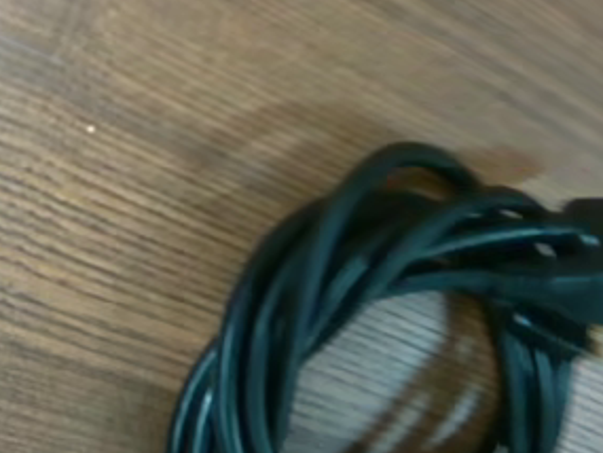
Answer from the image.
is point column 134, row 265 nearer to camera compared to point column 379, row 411 Yes
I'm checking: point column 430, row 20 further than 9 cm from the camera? Yes
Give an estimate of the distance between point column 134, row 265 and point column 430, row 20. Around 9.5 cm, point to point.
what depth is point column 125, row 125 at Point column 125, row 125 sits about 15.3 cm away.
